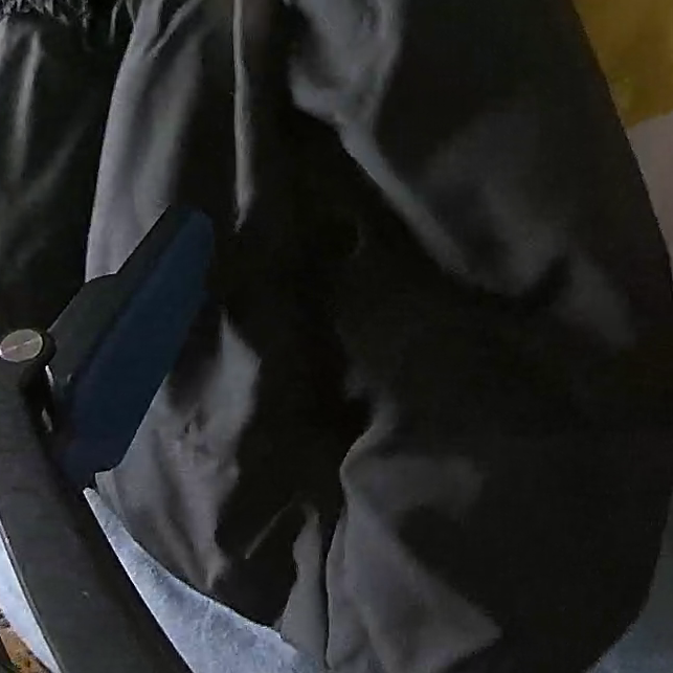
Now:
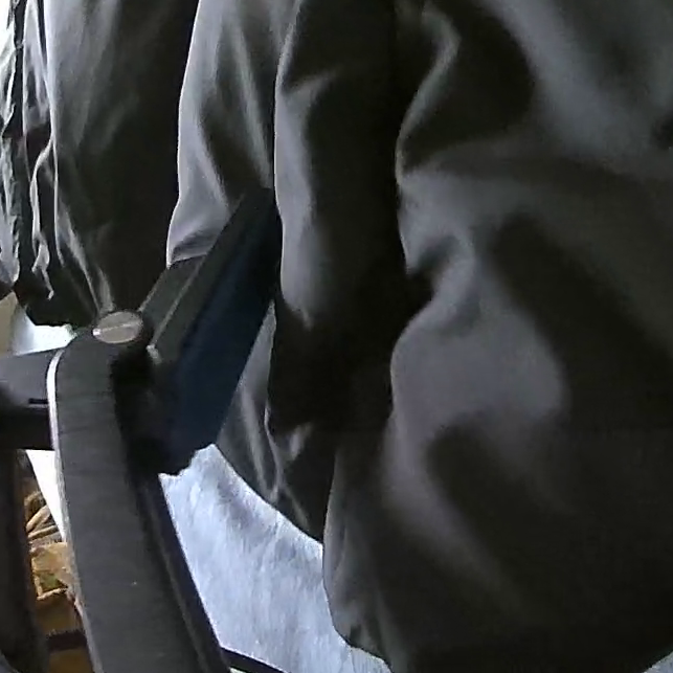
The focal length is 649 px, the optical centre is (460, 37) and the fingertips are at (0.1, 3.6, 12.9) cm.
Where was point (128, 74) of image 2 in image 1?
[36, 211]
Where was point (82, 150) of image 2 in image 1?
out of view
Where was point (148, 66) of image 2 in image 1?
[54, 204]
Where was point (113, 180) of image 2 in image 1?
[30, 307]
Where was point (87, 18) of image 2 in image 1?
out of view
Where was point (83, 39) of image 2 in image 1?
out of view
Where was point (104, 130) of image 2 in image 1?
[16, 260]
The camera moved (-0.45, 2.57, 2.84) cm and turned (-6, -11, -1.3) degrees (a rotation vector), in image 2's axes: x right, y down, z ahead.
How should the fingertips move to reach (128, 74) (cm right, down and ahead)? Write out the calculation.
Same point in image 1: (36, 211)
Lens distortion: too large to triangulate
Estimated depth: about 19.0 cm
Right of the camera: about -10.7 cm
Down from the camera: about 1.2 cm
From the fingertips = (right, down, depth) - fingertips = (-10.7, 1.2, 19.0) - (0.1, 3.6, 12.9) = (-10.8, -2.4, 6.1) cm
If I closed now, would that point be between the fingertips? no
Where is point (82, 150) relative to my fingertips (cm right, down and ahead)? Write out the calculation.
Same point in image 1: out of view, so can't triangulate
Estimated depth: about 18.7 cm
Right of the camera: about -12.6 cm
Down from the camera: about 3.8 cm
From the fingertips = (right, down, depth) - fingertips = (-12.6, 3.8, 18.7) - (0.1, 3.6, 12.9) = (-12.7, 0.2, 5.8) cm
If I closed now, would that point be between the fingertips? no
